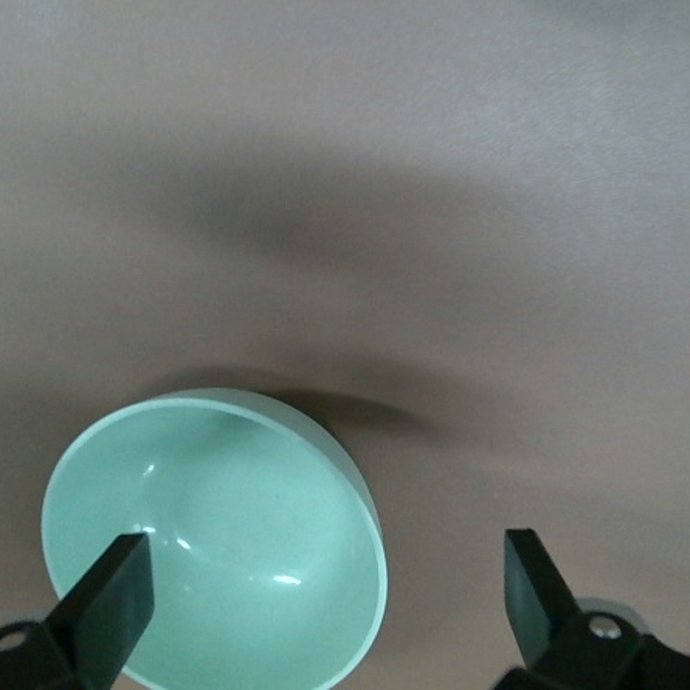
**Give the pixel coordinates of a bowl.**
x=228, y=552

